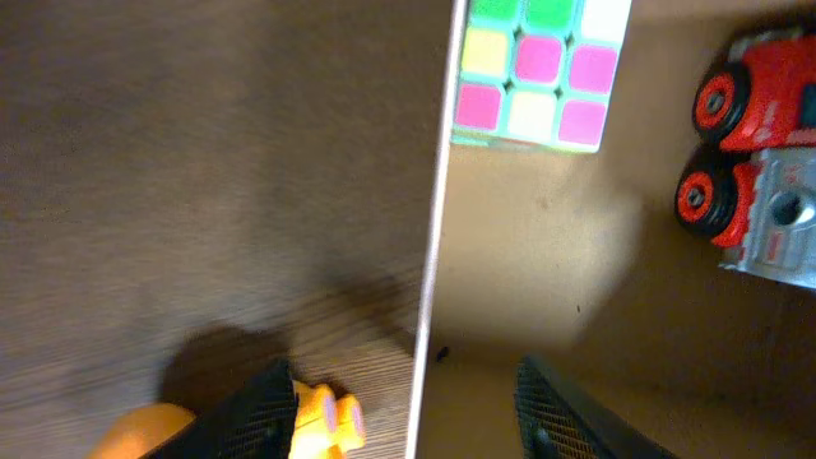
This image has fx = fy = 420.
The left/right gap between the gripper fingers and the colour cube at (542, 45) measures 0.050 m to the right.
I need to move sideways to line up with the red toy truck at (755, 101), and the move is 0.142 m to the right.
The camera sees the red toy truck at (755, 101) at a depth of 0.168 m.
